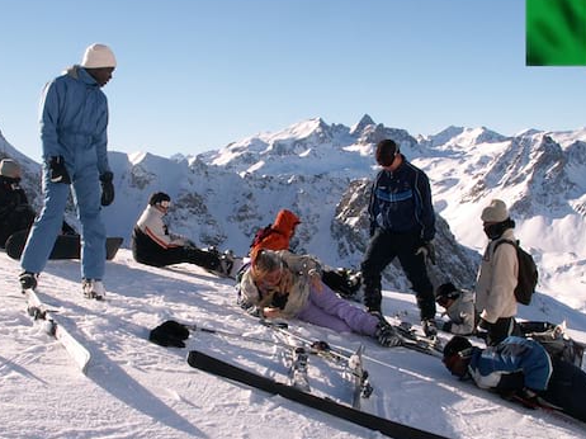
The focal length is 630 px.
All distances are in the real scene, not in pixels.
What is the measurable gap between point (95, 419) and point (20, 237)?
5763 mm

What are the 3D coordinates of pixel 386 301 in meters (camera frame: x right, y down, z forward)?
(1.49, 1.31, 10.00)

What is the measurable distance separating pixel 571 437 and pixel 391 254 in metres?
3.28

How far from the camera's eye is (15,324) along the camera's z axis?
5.19 meters

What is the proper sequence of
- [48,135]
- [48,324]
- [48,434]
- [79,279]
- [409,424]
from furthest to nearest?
[79,279] > [48,135] > [48,324] > [409,424] > [48,434]

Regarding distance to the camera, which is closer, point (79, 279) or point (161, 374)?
point (161, 374)

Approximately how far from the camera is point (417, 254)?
7.21 meters

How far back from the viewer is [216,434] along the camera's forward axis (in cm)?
362

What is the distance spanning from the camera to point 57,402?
3.76m

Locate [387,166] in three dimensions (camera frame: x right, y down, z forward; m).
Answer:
(1.06, -0.59, 7.06)

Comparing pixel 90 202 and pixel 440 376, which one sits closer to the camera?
pixel 440 376

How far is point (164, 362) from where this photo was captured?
469 cm

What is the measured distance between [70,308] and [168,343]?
1394mm

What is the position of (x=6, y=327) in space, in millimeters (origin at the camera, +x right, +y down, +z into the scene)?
(-2271, 864, 5039)

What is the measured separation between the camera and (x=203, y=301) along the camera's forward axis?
23.6 ft

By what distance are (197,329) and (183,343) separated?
461mm

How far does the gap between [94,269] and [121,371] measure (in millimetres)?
2469

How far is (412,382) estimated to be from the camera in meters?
5.12

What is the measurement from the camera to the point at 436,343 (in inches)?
244

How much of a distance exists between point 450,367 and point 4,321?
3.75 m

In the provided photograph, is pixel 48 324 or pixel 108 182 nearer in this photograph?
pixel 48 324

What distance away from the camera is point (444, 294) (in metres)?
7.95

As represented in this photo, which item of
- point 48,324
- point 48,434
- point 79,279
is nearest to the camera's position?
point 48,434
